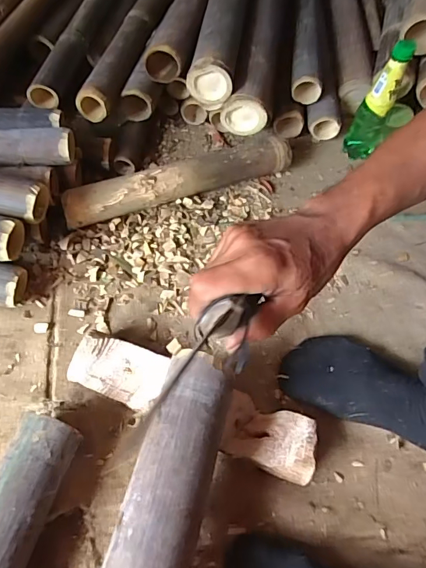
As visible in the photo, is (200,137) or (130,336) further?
(200,137)

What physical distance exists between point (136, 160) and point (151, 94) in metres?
0.120

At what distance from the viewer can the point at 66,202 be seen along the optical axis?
2.049 ft

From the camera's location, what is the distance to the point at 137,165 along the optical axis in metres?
0.753

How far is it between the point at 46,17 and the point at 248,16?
2.008 ft

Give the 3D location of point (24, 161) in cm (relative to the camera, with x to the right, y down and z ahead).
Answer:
(-29.6, -19.3, 60.2)

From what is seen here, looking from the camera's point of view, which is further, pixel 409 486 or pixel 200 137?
pixel 200 137

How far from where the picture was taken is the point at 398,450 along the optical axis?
572 mm

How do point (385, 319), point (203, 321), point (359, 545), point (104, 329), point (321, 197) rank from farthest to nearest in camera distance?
1. point (385, 319)
2. point (104, 329)
3. point (359, 545)
4. point (321, 197)
5. point (203, 321)

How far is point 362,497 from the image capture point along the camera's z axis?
54.0 cm

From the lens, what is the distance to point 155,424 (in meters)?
0.446

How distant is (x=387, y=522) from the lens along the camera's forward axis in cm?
52.8

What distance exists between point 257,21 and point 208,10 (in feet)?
0.346

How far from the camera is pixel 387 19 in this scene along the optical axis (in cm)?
81.9

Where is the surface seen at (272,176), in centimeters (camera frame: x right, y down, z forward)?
(10.4, -20.3, 77.5)

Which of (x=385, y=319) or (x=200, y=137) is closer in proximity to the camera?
(x=385, y=319)

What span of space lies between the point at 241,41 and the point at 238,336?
23.85 inches

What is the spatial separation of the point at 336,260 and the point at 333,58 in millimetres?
748

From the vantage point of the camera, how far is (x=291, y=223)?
0.365 m

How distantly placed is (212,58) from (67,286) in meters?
0.427

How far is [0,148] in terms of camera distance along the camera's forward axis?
0.587 meters

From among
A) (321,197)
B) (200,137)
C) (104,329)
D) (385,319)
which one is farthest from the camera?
(200,137)

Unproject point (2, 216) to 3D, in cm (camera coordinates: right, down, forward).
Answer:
(-29.8, -9.6, 54.6)
